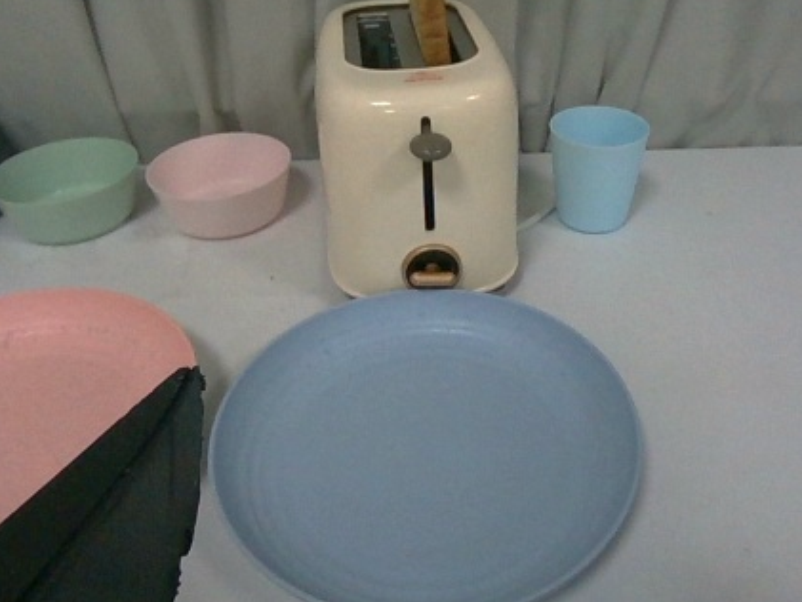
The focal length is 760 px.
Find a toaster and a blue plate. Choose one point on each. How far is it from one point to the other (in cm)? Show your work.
Toaster: pixel (418, 140), depth ≈ 44.1 cm
Blue plate: pixel (427, 450), depth ≈ 41.5 cm
Offset across the image ≈ 17.2 cm
Depth offset = 44.1 − 41.5 = 2.6 cm
Total distance = √(offset across the image² + depth offset²) = √(17.2² + 2.6²) = 17.4 cm
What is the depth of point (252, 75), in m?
0.657
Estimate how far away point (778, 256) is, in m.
0.578
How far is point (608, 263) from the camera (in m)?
0.574
